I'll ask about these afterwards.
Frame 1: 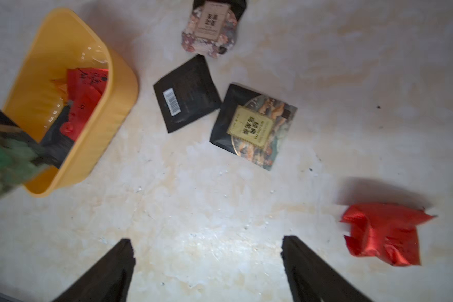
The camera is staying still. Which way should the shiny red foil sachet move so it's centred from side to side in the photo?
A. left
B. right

A. left

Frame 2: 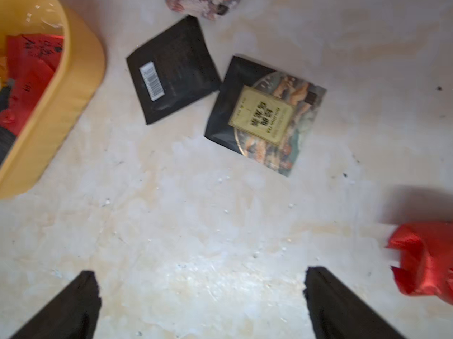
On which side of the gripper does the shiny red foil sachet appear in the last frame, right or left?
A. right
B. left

A. right

